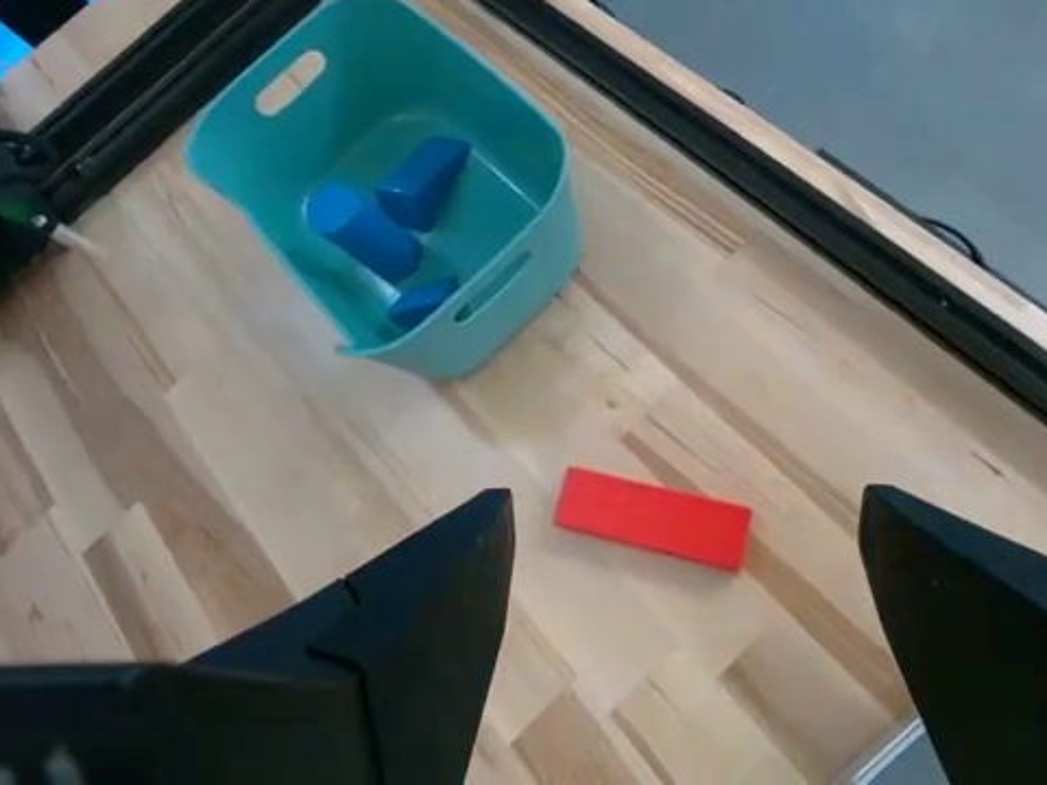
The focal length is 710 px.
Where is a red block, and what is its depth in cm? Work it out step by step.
Pixel: (686, 524)
Edge pixels: (562, 496), (746, 540)
Size in the image = √((746 - 562)² + (540 - 496)²) = 189 px
True size ≈ 8.9 cm
Distance from the camera = focal length · true size / size in the image = 710 · 8.9 / 189 = 33.4 cm
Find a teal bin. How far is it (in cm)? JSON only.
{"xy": [404, 88], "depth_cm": 43.6}
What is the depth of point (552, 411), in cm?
37.2
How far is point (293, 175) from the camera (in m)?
0.43
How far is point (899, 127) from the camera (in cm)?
135.6
